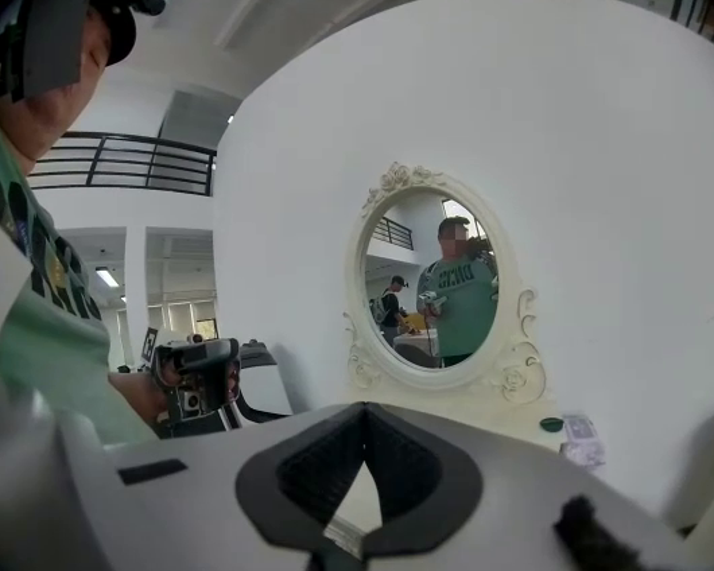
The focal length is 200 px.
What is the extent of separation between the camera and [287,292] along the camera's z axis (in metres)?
1.052

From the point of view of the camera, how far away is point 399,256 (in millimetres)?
662

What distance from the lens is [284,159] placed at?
1.075 m

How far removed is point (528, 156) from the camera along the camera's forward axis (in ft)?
1.237

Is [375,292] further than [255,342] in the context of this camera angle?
No

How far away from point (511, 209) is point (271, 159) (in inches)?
53.58

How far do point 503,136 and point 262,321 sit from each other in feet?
4.901

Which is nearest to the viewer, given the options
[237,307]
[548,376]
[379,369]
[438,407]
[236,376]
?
[236,376]

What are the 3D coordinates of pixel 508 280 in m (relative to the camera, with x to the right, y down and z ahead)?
(0.367, -0.018, 0.427)

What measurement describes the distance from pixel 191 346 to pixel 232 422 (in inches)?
26.72

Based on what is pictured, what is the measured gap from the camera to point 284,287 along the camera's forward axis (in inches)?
42.16

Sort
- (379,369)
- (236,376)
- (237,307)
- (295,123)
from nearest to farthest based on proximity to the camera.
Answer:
(236,376), (379,369), (295,123), (237,307)

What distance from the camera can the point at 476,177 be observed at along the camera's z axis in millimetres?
466

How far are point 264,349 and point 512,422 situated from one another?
1051 mm

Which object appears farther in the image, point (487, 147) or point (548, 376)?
point (487, 147)

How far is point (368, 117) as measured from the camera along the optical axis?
0.683 metres

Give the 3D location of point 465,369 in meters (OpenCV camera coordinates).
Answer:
(0.304, 0.232, 0.498)

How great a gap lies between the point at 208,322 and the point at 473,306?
6999mm

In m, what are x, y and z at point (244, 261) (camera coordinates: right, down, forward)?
(-0.861, -0.192, 1.469)

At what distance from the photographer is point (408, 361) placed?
63.7 cm

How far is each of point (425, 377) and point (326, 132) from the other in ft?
3.572

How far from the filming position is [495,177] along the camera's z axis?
17.15 inches

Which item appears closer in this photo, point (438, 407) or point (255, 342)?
point (438, 407)
